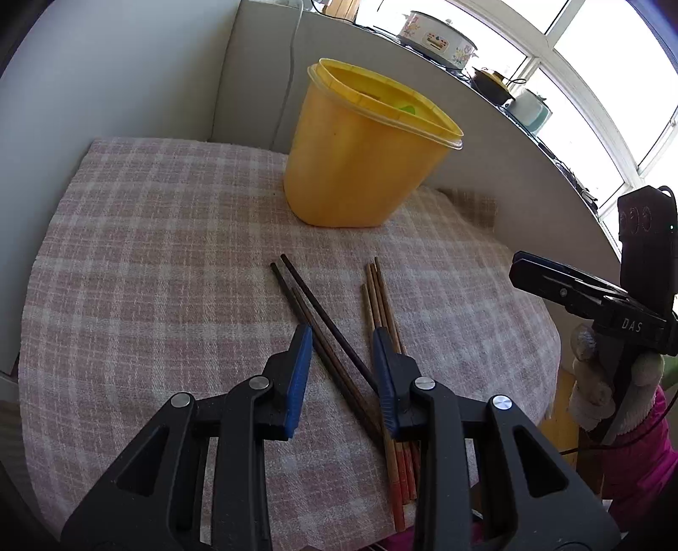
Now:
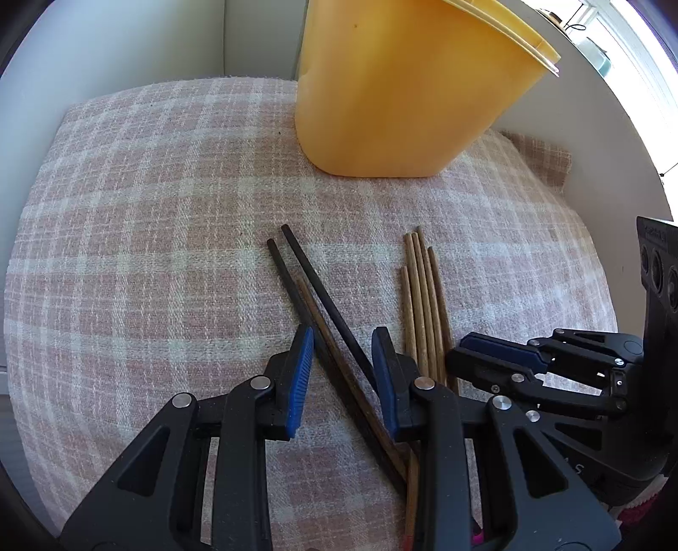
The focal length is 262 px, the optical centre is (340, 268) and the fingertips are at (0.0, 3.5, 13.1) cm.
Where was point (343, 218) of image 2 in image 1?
[318, 252]
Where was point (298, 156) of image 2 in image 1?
[287, 211]
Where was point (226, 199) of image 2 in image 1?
[241, 236]
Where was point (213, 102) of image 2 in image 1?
[223, 164]
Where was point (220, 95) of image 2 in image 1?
[227, 159]
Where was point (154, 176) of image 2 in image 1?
[186, 214]
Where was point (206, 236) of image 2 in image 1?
[229, 258]
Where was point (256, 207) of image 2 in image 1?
[262, 242]
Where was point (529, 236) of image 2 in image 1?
[458, 265]
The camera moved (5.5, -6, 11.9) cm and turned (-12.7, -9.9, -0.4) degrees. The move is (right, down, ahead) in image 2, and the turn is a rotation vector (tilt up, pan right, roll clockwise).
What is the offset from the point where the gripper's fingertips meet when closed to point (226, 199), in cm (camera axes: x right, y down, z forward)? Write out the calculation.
Match in image 1: (241, 236)
Lens distortion: too large to triangulate
Depth by eye ≈ 13.3 cm
Right of the camera ≈ -6.3 cm
Down from the camera ≈ -3.8 cm
From the fingertips = (right, down, depth) - fingertips = (-6.3, -3.8, 13.3) - (0.0, 3.5, 13.1) = (-6.3, -7.3, 0.2) cm
Between the fingers? no
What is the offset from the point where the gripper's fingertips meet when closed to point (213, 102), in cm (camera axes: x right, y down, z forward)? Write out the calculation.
Match in image 1: (223, 164)
Lens distortion: too large to triangulate
Depth by eye ≈ 16.1 cm
Right of the camera ≈ -10.2 cm
Down from the camera ≈ -13.4 cm
From the fingertips = (right, down, depth) - fingertips = (-10.2, -13.4, 16.1) - (0.0, 3.5, 13.1) = (-10.2, -16.9, 3.0) cm
Between the fingers? no
